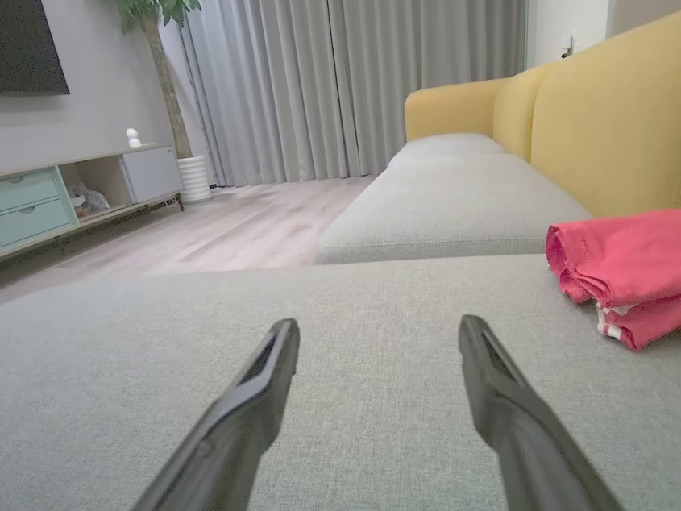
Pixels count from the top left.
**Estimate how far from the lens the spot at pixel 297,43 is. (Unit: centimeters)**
about 374.0 centimeters

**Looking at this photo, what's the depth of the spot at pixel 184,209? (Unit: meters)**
about 3.340 meters

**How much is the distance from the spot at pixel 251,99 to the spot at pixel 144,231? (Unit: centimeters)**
about 188.0 centimeters

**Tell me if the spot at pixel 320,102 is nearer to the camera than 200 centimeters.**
no

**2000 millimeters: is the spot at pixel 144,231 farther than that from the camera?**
yes

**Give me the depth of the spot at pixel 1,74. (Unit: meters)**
about 2.280 meters

